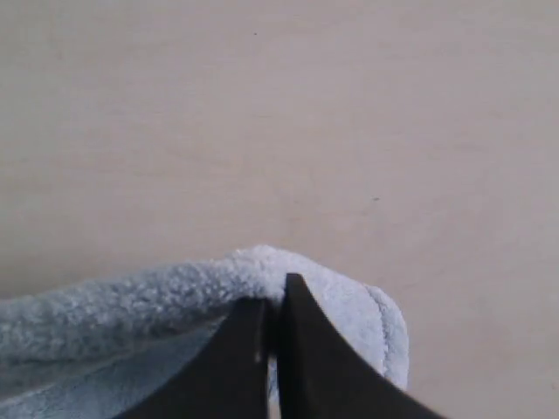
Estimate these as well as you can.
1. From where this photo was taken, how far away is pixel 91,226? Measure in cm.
Approx. 27.0 cm
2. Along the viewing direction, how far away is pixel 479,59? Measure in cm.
Approx. 30.4 cm
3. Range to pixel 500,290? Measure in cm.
Approx. 27.7 cm
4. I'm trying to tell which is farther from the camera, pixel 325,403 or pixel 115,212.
Pixel 115,212
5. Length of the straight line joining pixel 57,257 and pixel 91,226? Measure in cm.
Approx. 2.7 cm
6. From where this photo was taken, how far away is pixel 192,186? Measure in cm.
Approx. 27.8 cm
